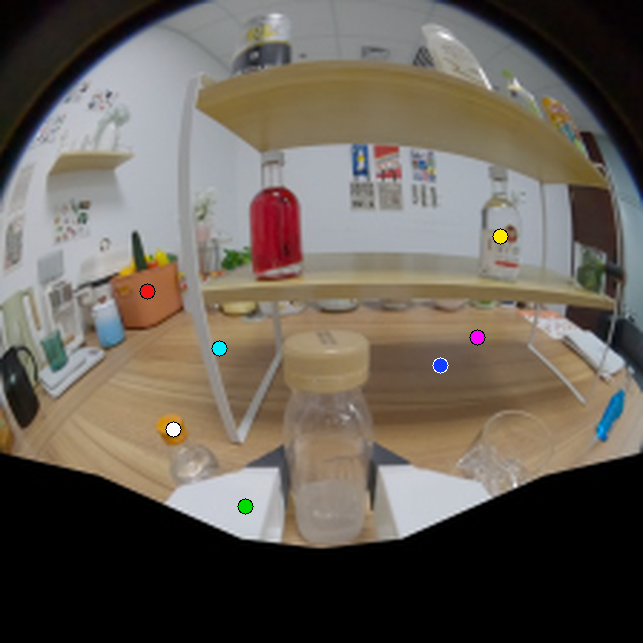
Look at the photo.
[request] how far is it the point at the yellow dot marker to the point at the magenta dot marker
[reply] About 33.6 centimeters.
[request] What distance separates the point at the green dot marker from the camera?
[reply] About 6.2 centimeters.
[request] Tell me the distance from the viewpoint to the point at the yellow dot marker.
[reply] About 14.7 centimeters.
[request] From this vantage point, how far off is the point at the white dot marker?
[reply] About 11.7 centimeters.
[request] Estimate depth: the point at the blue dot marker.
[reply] About 34.6 centimeters.
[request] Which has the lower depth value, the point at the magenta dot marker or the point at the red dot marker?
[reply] The point at the magenta dot marker.
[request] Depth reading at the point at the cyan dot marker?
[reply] About 43.2 centimeters.
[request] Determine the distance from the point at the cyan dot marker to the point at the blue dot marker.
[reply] About 37.7 centimeters.
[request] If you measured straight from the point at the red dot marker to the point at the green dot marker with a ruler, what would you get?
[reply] About 62.6 centimeters.
